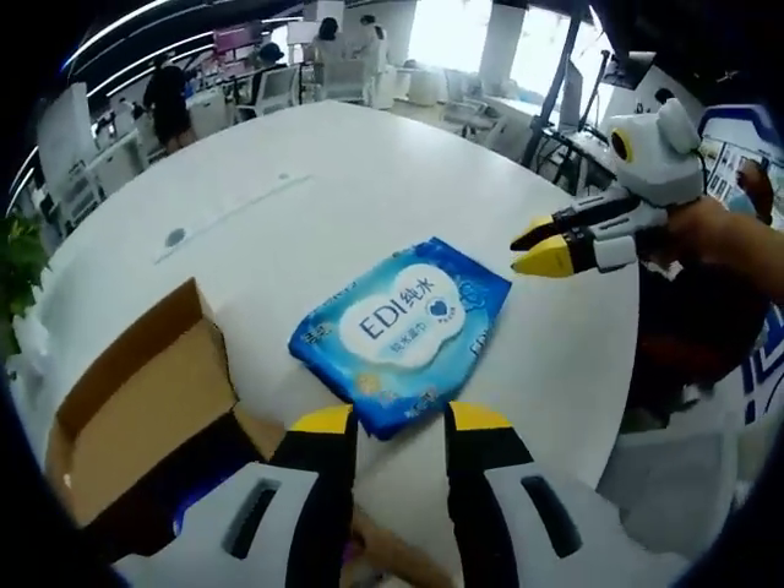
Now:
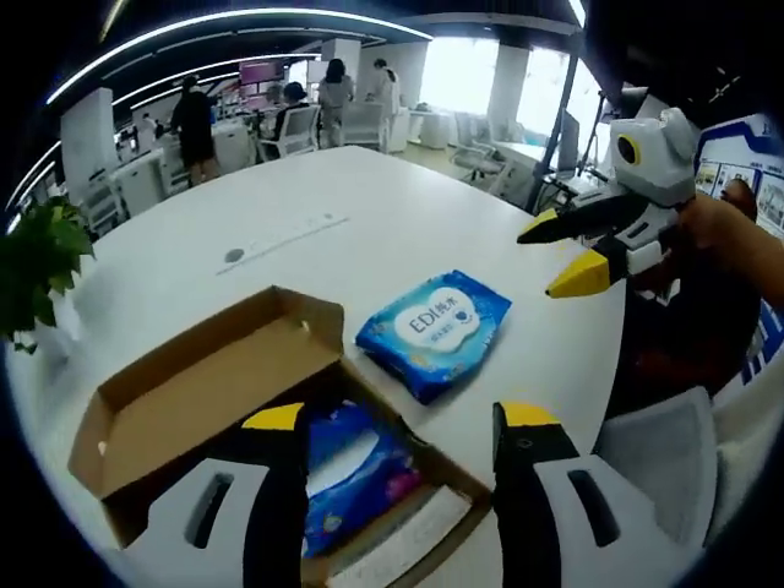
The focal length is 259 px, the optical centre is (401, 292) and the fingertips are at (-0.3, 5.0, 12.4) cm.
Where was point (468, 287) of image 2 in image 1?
[451, 262]
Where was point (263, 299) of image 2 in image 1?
[177, 300]
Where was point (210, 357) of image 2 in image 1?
[133, 377]
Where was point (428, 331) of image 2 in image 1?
[387, 336]
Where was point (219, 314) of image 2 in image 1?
[132, 327]
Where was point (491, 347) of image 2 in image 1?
[480, 355]
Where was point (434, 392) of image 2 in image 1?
[394, 430]
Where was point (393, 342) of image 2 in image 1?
[337, 354]
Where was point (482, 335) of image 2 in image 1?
[468, 337]
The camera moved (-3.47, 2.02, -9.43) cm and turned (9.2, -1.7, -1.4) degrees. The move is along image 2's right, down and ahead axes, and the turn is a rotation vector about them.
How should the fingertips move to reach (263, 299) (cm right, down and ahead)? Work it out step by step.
Same point in image 1: (177, 300)
Lens distortion: too large to triangulate
Estimated depth ≈ 27.7 cm
Right of the camera ≈ -16.3 cm
Down from the camera ≈ 0.9 cm
Offset = (right, down, depth) - fingertips = (-16.3, 0.9, 27.7) - (-0.3, 5.0, 12.4) = (-16.0, -4.1, 15.3) cm
Would the fingertips close on that exact spot? no
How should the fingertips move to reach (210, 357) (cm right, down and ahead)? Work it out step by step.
Same point in image 1: (133, 377)
Lens distortion: too large to triangulate
Estimated depth ≈ 22.9 cm
Right of the camera ≈ -21.8 cm
Down from the camera ≈ 7.4 cm
Offset = (right, down, depth) - fingertips = (-21.8, 7.4, 22.9) - (-0.3, 5.0, 12.4) = (-21.5, 2.4, 10.5) cm
Would the fingertips close on that exact spot? no
